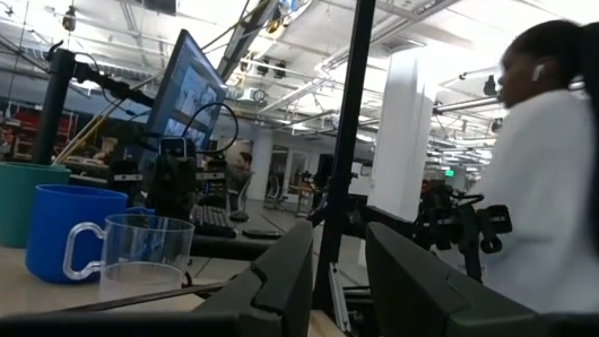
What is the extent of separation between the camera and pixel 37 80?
199.35 inches

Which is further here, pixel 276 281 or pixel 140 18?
pixel 140 18

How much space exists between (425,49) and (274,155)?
8.589 ft

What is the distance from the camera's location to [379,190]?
5.00 metres

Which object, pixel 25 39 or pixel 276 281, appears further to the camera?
pixel 25 39

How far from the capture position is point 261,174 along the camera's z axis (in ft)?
18.18

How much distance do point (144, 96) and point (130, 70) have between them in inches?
182.76

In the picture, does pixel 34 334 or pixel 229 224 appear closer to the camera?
pixel 34 334

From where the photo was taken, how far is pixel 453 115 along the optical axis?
581.6 centimetres

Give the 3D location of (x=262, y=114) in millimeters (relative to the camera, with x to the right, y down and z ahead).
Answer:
(-578, -845, 5806)

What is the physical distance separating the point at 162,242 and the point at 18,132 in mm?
5900

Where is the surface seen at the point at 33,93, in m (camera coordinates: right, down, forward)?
(-3.638, -1.027, 5.041)

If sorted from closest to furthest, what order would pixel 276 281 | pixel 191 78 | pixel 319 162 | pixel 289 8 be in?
pixel 276 281 < pixel 191 78 < pixel 289 8 < pixel 319 162

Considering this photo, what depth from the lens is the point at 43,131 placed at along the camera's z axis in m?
1.06

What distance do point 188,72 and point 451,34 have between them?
4.24 metres

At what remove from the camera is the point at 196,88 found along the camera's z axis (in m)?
1.34

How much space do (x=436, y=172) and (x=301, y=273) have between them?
6158 millimetres

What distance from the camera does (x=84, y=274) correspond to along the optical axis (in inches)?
14.17

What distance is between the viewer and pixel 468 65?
5.18 m

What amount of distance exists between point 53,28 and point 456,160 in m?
6.16

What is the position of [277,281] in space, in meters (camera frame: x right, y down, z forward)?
(-0.004, 0.021, 0.068)

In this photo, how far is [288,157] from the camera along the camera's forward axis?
559.0cm

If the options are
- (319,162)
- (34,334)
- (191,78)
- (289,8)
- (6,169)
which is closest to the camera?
(34,334)
